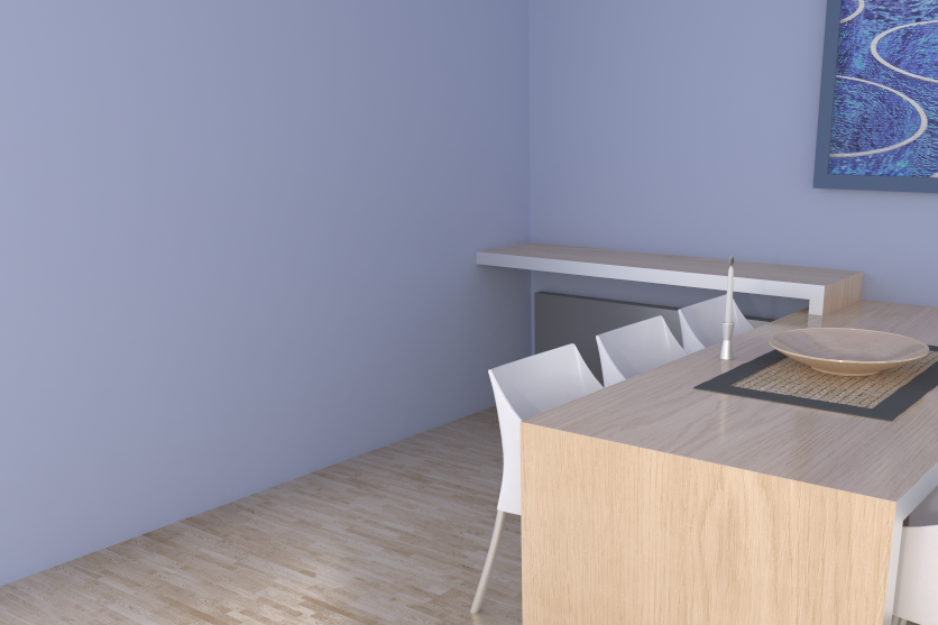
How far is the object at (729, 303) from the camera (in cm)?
329.5
